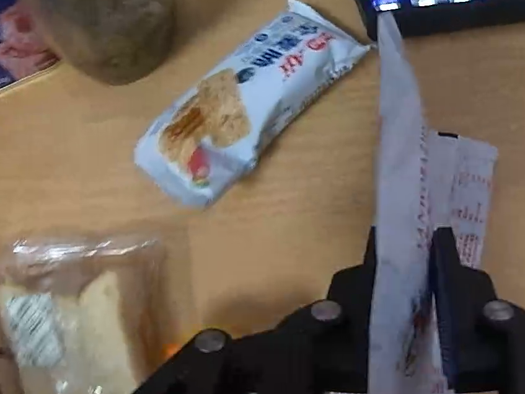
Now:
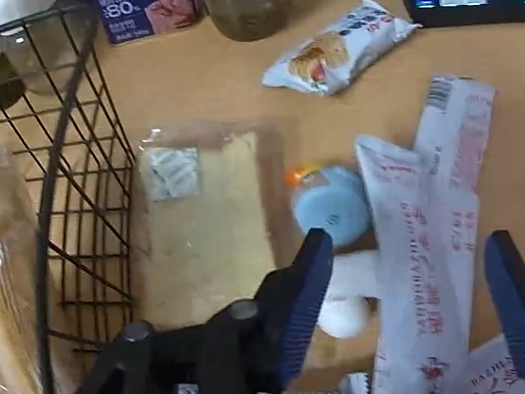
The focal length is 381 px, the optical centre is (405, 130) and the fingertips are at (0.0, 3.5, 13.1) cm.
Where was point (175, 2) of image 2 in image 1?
[25, 39]
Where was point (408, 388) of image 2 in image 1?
out of view
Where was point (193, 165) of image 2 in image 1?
[50, 322]
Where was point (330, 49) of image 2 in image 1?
[218, 114]
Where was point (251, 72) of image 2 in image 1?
[123, 143]
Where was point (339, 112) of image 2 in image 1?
[246, 212]
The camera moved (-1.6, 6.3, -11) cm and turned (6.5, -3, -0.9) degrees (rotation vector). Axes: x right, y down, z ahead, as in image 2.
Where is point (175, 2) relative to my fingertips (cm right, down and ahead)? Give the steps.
Same point in image 1: (25, 39)
Lens distortion: too large to triangulate
Estimated depth ~ 24.6 cm
Right of the camera ~ -18.0 cm
Down from the camera ~ -10.0 cm
Offset = (right, down, depth) - fingertips = (-18.0, -10.0, 24.6) - (0.0, 3.5, 13.1) = (-18.0, -13.5, 11.5) cm
Between the fingers? no
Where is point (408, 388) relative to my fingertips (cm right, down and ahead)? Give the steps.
Same point in image 1: out of view, so can't triangulate
Estimated depth ~ 14.6 cm
Right of the camera ~ 0.1 cm
Down from the camera ~ 11.8 cm
Offset = (right, down, depth) - fingertips = (0.1, 11.8, 14.6) - (0.0, 3.5, 13.1) = (0.1, 8.3, 1.5) cm
Between the fingers? no
